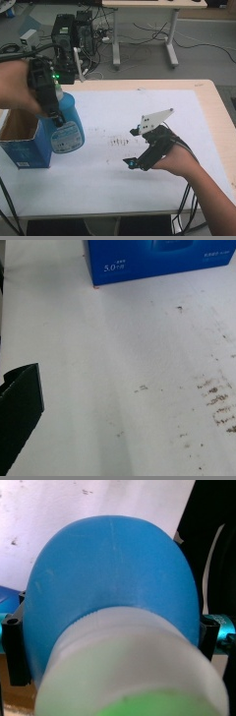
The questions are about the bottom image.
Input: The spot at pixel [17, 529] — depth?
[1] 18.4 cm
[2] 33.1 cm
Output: 2
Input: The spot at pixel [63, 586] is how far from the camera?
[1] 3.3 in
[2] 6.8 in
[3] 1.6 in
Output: 1
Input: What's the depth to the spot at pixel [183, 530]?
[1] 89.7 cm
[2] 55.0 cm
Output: 2
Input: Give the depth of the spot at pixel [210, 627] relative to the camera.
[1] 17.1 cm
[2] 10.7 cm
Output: 2
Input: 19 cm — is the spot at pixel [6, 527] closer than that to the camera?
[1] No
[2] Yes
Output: 1
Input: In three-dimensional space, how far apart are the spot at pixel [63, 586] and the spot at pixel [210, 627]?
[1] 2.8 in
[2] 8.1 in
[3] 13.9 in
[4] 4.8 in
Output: 1
